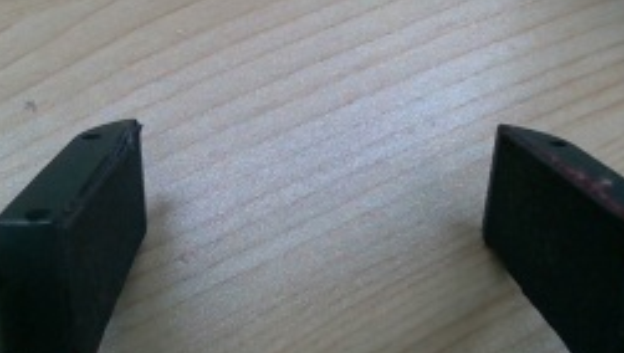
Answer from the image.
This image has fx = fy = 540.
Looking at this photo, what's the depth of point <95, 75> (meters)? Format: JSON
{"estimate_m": 0.120}
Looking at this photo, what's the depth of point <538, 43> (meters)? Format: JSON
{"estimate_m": 0.135}
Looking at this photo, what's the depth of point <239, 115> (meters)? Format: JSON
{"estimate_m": 0.119}
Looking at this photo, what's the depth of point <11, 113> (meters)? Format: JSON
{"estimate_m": 0.114}
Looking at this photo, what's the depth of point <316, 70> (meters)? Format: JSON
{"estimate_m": 0.126}
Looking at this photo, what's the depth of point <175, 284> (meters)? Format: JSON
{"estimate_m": 0.104}
